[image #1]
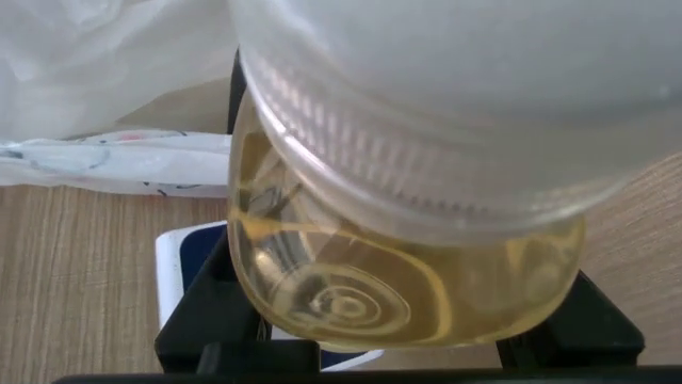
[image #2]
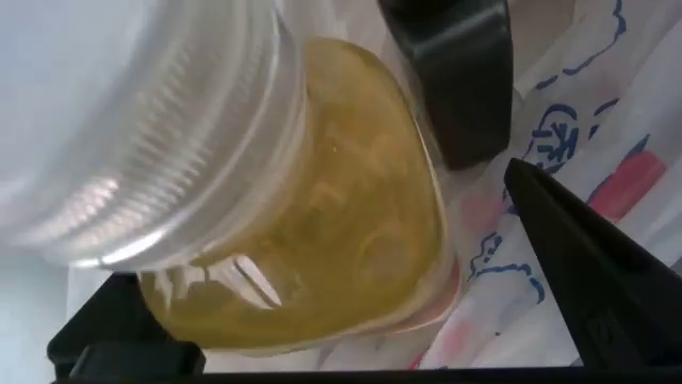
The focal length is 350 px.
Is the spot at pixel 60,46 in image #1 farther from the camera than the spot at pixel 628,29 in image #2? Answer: yes
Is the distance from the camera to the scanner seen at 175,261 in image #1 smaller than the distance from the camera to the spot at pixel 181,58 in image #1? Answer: yes
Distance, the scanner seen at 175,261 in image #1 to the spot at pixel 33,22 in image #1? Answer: approx. 139 mm
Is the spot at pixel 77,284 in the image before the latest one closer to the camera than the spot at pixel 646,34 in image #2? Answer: no
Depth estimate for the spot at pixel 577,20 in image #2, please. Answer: approx. 184 mm
